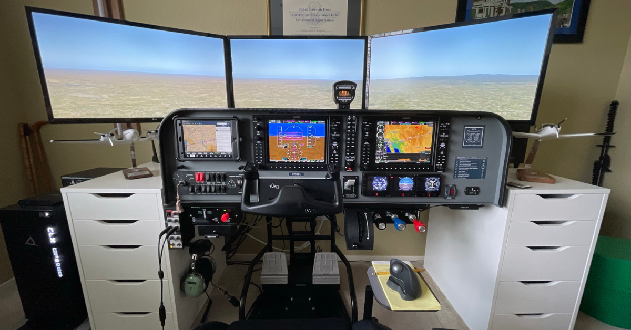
* **distance to point column 288, row 19 minus distance to the left monitor located at column 123, row 68:** 32.6cm
* **depth reading for the black instrument panel located at column 348, row 144:** 98.5cm
* **the three-monitor display setup or point column 166, row 204 farther away:** The three-monitor display setup
* **camera depth of the right monitor located at column 463, row 65:** 113.9cm
* **measured depth of the model airplane located at column 112, row 137:** 105.6cm
* **camera range to point column 274, row 175:** 100.8cm
* **depth to point column 30, row 267:** 109.6cm
